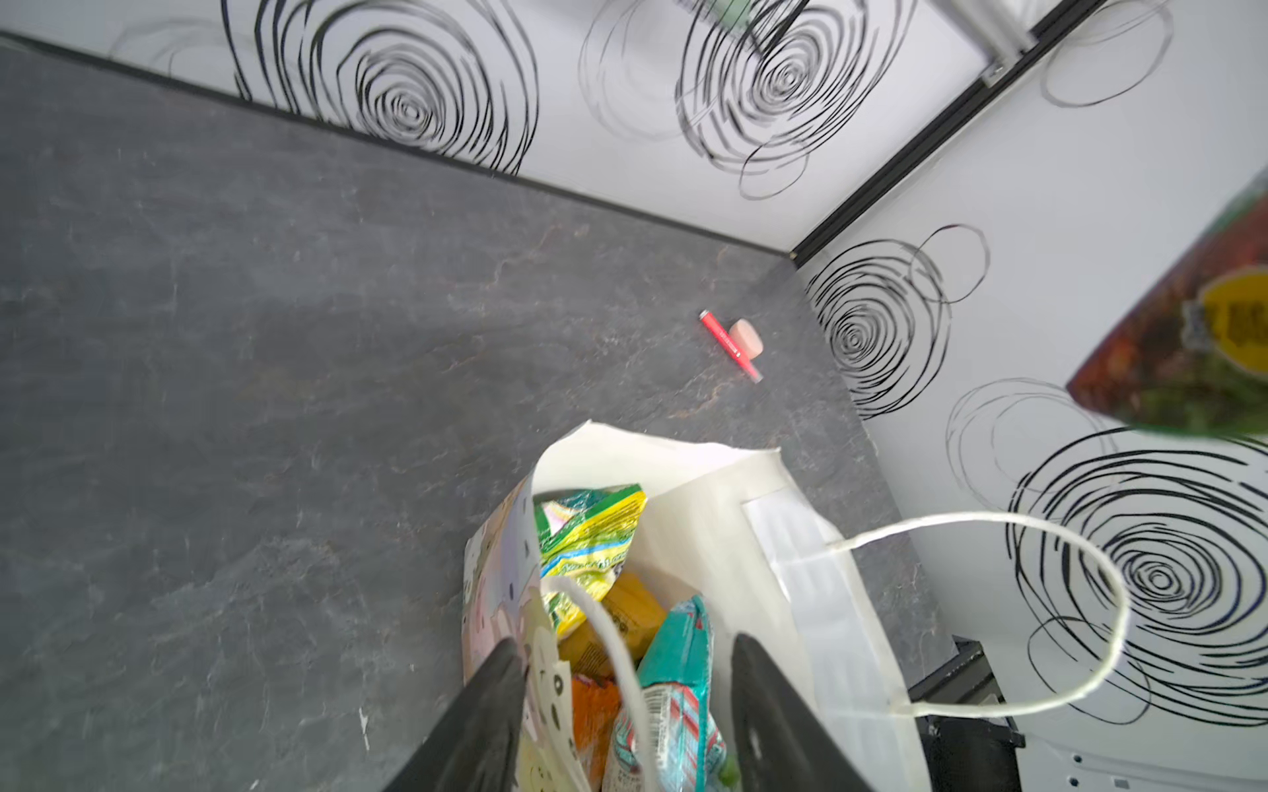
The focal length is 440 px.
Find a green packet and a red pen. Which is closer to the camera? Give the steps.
Green packet: pixel (588, 521), depth ≈ 29.6 cm
Red pen: pixel (706, 317), depth ≈ 67.7 cm
Compare the depths: 29.6 < 67.7
Closer to the camera: green packet
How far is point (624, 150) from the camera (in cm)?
65.4
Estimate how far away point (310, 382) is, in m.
0.378
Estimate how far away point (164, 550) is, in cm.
29.4
